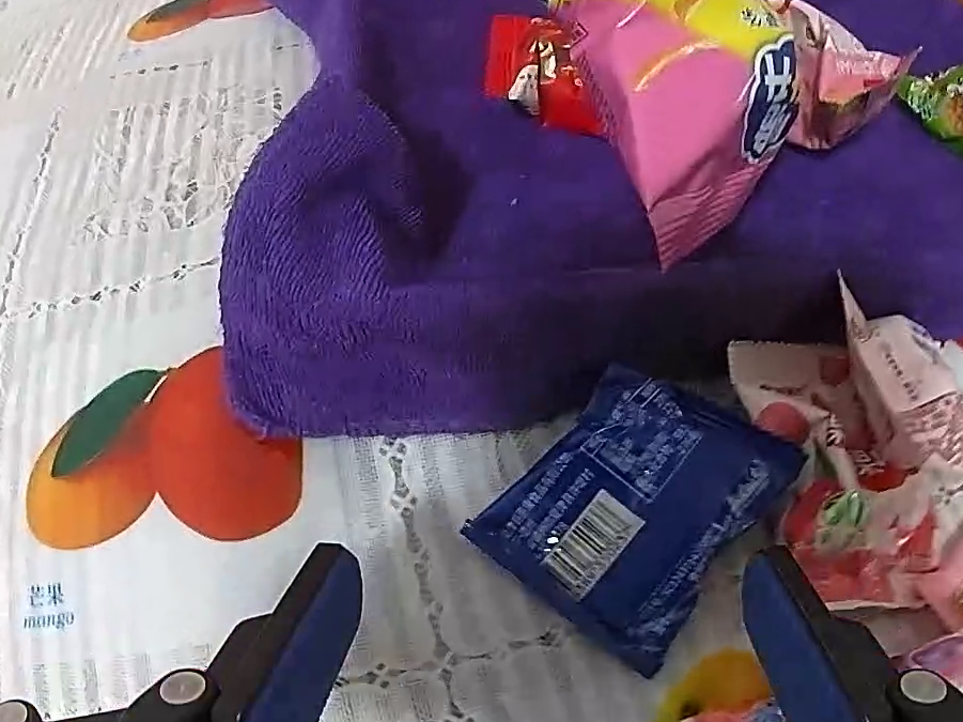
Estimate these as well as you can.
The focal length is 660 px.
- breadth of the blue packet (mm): 43
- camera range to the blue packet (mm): 140
